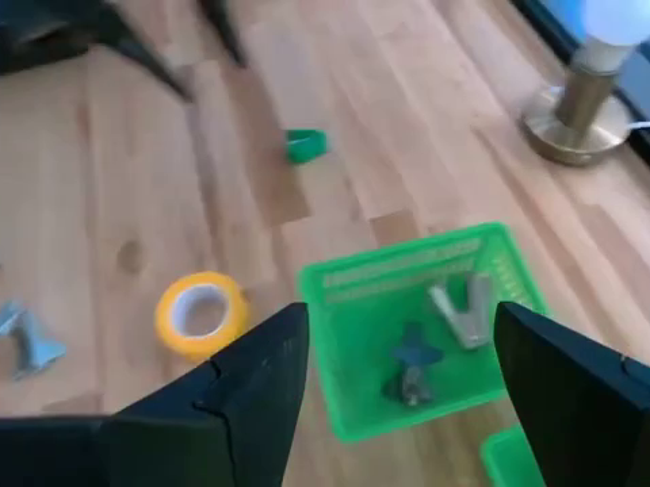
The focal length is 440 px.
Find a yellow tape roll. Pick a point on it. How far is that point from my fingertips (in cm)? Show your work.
Where the fingertips would meet: at (410, 318), depth ≈ 10.9 cm
Yellow tape roll: at (206, 286), depth ≈ 32.3 cm
Forward = object depth − fingertip depth = 32.3 − 10.9 = 21.4 cm
Right of the fingertips ≈ -13.0 cm
Down from the fingertips ≈ 1.3 cm
Total distance = √(forward² + right² + down²) = √(21.4² + (-13.0)² + 1.3²) = 25.1 cm
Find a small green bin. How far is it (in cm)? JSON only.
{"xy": [366, 288], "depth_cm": 32.4}
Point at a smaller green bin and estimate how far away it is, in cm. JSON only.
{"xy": [499, 445], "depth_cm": 25.6}
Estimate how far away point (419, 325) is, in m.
0.335
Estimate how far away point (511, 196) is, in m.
0.401
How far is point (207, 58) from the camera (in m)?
0.479
